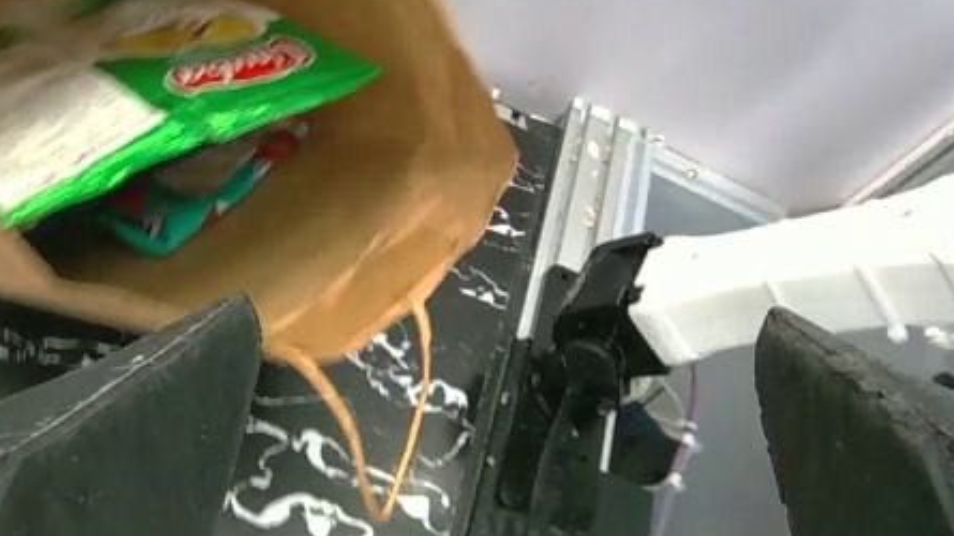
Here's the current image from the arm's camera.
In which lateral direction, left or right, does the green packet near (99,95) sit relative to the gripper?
Left.
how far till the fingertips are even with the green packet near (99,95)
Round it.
0.20 m.
